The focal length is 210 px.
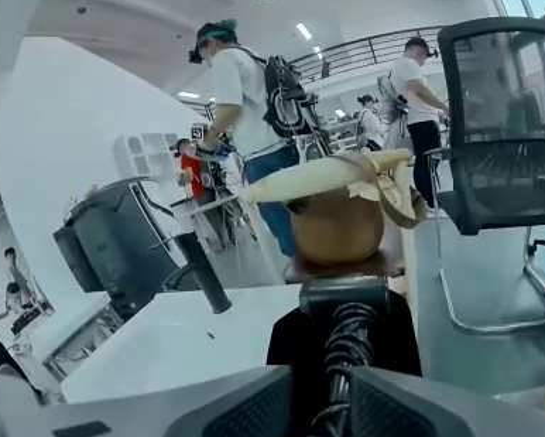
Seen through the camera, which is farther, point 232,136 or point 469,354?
point 232,136

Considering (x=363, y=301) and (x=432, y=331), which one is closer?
(x=363, y=301)

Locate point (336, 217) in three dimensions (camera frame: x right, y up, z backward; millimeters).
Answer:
(154, 6, -503)

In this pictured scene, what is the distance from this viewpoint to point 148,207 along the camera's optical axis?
1.598 metres

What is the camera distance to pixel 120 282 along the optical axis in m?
1.347

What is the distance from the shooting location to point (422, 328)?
0.620m

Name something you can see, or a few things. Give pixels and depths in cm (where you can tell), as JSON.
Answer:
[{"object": "dryer", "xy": [346, 299], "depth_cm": 23.0}, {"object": "cord", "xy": [343, 335]}]

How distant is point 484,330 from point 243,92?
4.461 feet

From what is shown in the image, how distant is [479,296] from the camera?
62.0cm

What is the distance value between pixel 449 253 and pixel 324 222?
1.056 meters

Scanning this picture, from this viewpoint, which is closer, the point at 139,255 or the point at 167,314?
the point at 167,314

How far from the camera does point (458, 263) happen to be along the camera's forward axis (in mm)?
877

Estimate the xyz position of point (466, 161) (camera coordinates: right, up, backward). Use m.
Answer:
(0.573, 0.206, -0.490)

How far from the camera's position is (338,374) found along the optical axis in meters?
0.150

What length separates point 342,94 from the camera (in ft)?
16.914

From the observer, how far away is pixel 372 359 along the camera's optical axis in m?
0.153

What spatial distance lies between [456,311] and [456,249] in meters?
0.585

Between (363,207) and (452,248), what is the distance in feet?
3.518
